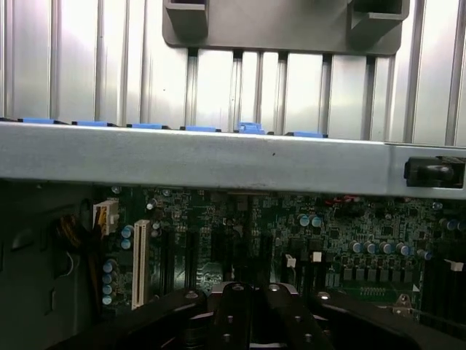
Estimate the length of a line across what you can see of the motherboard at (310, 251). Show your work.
True size ~ 28.7 cm
Endpoints: (105, 251), (441, 251)
Apparent size = 441 - 105 = 336 px
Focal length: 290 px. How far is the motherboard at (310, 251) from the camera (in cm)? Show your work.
Depth = focal length * true size / apparent size = 290 * 28.7 / 336 = 24.8 cm
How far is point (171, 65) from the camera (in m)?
0.252
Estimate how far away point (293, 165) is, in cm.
8.8
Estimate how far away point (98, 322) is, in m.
0.238
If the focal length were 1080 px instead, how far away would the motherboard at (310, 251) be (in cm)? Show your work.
Depth = focal length * true size / apparent size = 1080 * 28.7 / 336 = 92.2 cm
